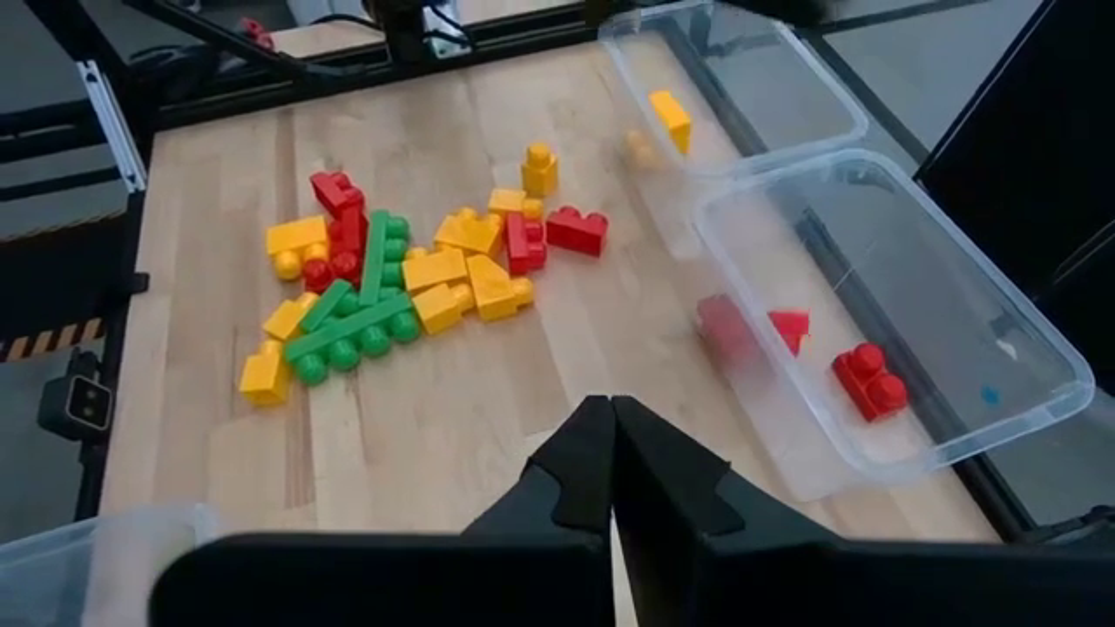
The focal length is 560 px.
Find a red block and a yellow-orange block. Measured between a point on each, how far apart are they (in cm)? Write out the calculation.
Red block: at (873, 385), depth: about 49.3 cm
Yellow-orange block: at (500, 293), depth: about 55.8 cm
Gap across the image: about 34.6 cm
Depth gap = 55.8 - 49.3 = 6.5 cm
Distance = sqrt(gap across the image^2 + depth gap^2) = sqrt(34.6^2 + 6.5^2) = 35.2 cm
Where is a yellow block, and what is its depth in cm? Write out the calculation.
Position in the image: (281, 324)
Opposite edges: (274, 337), (313, 292)
Span in pixels = sqrt((313 - 274)^2 + (337 - 292)^2) = 60 px
True span: about 5.7 cm
Depth = focal length * true span / span in pixels = 560 * 5.7 / 60 = 53.2 cm
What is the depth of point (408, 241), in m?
0.633
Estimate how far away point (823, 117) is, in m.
0.548
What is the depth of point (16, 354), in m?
1.550
